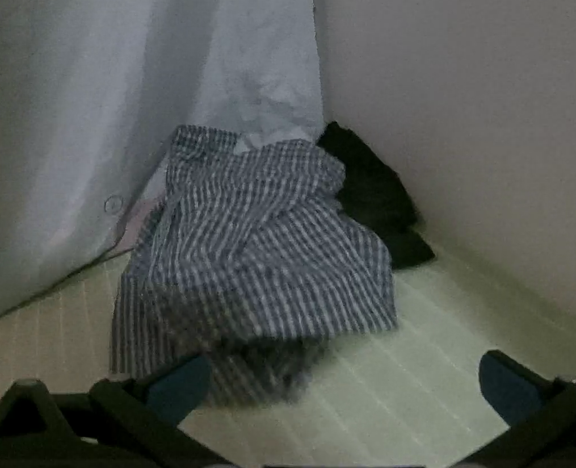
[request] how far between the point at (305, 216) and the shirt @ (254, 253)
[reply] approximately 7.9 cm
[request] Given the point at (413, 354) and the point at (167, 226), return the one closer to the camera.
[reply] the point at (413, 354)
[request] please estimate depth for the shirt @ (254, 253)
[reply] approximately 41.7 cm
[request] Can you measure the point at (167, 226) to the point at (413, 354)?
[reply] approximately 30.2 cm
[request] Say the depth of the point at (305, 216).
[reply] approximately 46.2 cm
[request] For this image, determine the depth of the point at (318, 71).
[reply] approximately 59.6 cm
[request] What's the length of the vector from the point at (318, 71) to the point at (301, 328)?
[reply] approximately 39.7 cm
